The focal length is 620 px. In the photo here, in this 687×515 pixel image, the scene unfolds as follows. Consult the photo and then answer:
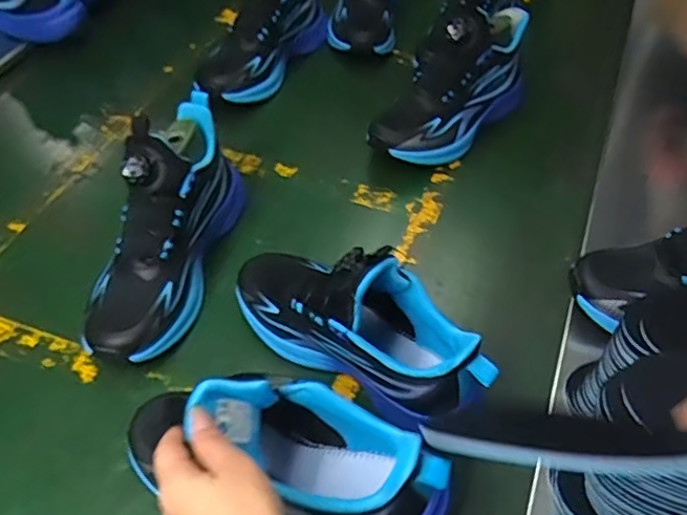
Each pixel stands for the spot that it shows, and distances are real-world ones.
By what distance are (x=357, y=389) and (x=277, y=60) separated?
0.506 meters

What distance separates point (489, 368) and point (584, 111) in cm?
116.9

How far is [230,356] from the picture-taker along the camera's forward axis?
24.96 inches

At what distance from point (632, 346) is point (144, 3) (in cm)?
98.9

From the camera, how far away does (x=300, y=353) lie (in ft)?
1.913

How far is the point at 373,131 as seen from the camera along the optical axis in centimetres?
75.3

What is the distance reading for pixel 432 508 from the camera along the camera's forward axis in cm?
42.7

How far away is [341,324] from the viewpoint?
490mm

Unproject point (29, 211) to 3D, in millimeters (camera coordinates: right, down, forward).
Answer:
(-352, -52, 768)

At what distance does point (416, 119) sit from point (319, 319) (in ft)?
1.116

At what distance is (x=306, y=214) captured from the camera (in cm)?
73.0

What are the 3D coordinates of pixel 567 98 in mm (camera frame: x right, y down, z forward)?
(535, -379, 1430)

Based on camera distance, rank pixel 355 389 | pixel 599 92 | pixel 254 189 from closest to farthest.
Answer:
pixel 355 389
pixel 254 189
pixel 599 92

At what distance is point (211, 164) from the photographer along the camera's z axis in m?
0.681

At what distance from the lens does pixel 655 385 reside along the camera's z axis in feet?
1.272

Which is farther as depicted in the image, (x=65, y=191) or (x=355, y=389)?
(x=65, y=191)

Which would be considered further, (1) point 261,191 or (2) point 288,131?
(2) point 288,131

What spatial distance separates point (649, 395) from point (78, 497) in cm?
44.9

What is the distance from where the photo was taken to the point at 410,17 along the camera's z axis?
1211 millimetres

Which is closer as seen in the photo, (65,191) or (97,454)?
(97,454)

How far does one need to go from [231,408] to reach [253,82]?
1.789ft

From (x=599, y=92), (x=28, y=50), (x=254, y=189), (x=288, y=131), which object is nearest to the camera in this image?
(x=254, y=189)

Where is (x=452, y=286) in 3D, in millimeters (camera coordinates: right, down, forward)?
(118, 31, 654)
